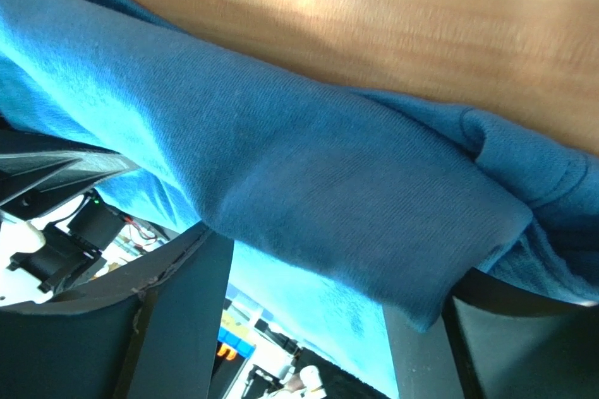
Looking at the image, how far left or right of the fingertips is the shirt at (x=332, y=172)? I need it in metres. 0.008 meters right
